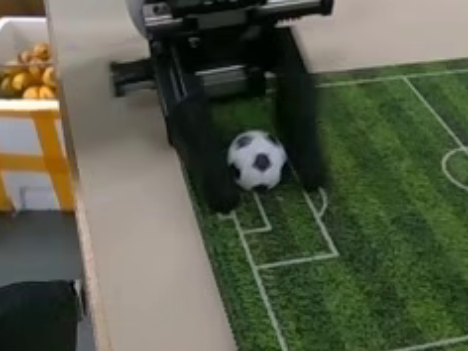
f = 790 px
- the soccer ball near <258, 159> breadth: 2.1 cm
